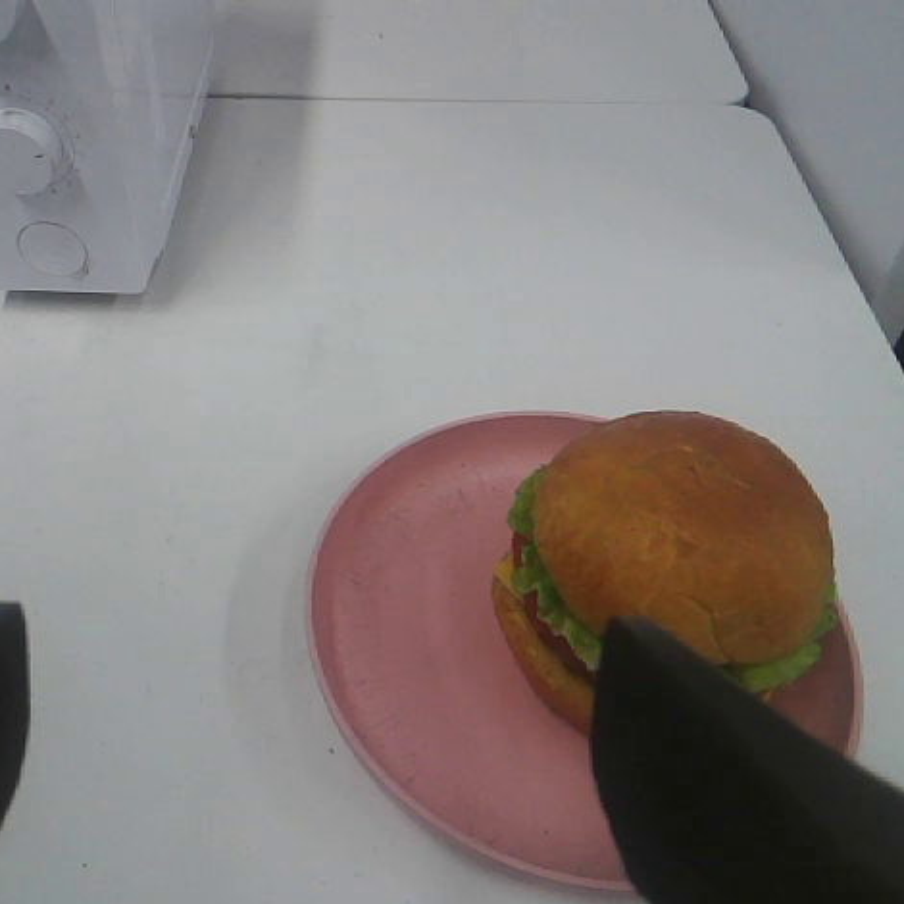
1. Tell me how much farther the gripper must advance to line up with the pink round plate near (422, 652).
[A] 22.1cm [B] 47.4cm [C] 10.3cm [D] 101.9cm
A
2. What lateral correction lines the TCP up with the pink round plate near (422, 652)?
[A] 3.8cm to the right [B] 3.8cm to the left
A
